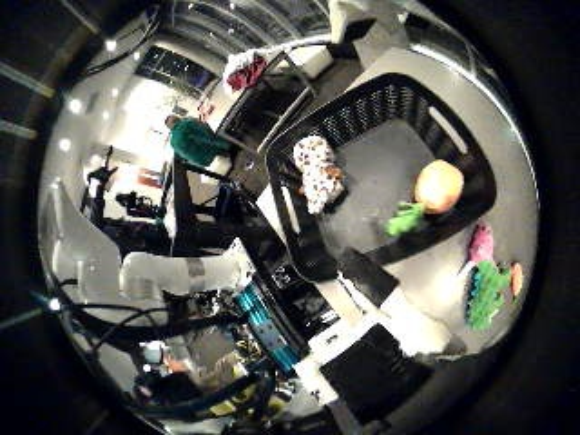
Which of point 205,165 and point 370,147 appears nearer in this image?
point 370,147

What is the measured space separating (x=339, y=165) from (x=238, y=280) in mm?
440

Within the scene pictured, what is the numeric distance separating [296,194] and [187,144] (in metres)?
1.94

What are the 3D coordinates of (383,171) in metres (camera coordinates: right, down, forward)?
(0.218, -0.097, 0.261)

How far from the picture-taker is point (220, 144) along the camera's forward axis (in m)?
1.74

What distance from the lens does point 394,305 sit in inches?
8.19

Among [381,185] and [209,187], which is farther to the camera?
[209,187]

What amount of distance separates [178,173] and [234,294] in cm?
84.7

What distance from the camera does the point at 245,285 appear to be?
37.3 centimetres

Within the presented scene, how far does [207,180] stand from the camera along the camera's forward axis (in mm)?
1834

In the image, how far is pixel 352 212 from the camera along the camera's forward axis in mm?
294

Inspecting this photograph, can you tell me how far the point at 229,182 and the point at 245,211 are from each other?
338mm

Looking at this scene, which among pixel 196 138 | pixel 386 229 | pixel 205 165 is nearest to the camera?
pixel 386 229

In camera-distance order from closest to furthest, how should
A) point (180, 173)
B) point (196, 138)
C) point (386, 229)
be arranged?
point (386, 229)
point (180, 173)
point (196, 138)

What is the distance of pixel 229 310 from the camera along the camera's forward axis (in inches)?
15.90

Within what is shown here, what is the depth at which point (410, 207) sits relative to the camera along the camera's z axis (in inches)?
7.47

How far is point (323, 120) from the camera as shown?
25.3cm

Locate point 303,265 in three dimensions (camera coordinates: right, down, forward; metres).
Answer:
(0.027, 0.090, 0.226)

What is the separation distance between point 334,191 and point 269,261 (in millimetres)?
930

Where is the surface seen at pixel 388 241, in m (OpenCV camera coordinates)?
(0.209, 0.058, 0.237)

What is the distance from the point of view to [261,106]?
69.95 inches

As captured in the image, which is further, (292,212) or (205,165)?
(205,165)

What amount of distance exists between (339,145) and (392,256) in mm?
291
